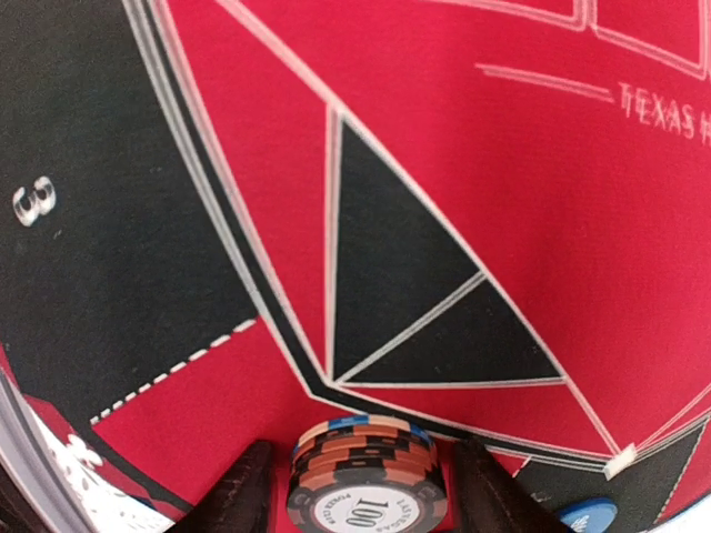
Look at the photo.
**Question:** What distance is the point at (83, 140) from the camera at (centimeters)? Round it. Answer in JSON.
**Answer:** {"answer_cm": 6}

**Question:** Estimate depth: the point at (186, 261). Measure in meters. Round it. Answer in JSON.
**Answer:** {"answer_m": 0.07}

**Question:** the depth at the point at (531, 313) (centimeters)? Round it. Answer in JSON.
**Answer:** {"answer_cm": 8}

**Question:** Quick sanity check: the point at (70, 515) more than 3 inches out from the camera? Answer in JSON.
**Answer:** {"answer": true}

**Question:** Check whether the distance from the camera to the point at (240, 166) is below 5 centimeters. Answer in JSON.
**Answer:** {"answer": false}

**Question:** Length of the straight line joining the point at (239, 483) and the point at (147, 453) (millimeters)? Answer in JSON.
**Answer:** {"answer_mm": 49}

